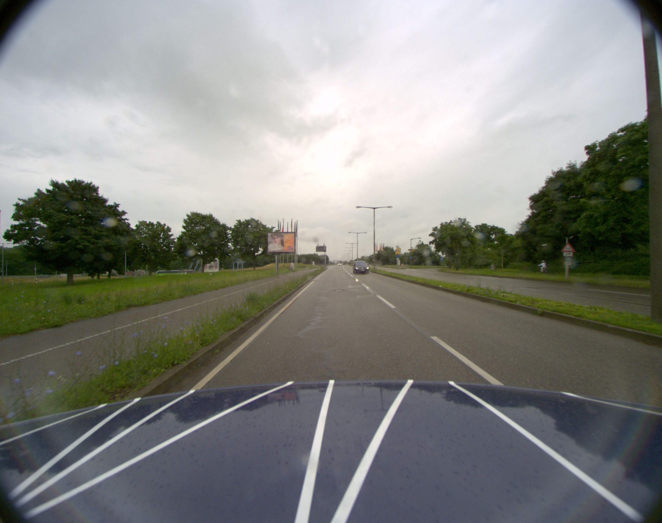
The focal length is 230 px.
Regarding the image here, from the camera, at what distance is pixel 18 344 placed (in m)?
4.58

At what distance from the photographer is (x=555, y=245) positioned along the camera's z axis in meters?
31.3

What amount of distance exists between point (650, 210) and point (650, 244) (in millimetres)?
637

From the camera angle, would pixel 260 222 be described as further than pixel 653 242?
Yes

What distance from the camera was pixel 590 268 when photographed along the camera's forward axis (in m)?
22.4

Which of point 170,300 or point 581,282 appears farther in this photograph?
point 581,282

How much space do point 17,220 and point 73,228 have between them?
591cm

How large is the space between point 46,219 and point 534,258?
63030 millimetres

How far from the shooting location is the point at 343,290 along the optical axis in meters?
13.8

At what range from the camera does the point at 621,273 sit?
20.1m

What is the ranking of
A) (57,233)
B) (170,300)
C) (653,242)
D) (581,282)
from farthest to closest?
1. (57,233)
2. (581,282)
3. (170,300)
4. (653,242)

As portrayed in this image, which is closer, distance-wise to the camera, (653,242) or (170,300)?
(653,242)

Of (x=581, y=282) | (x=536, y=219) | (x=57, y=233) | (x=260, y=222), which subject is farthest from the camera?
(x=260, y=222)

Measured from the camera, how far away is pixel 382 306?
8.70m

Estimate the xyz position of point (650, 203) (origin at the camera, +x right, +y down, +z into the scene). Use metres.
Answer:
(6.08, -1.15, 4.44)

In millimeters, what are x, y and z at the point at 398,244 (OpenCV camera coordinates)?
(16455, -4797, 57426)

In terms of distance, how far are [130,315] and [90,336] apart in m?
2.16

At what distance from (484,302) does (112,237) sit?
43.9 meters

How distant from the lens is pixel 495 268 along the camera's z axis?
1437 inches

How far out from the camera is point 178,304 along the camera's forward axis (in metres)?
8.89

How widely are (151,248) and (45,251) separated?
17325 mm

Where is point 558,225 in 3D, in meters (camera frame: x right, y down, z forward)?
(23.99, -4.14, 24.70)

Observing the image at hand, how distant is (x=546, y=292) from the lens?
40.6ft
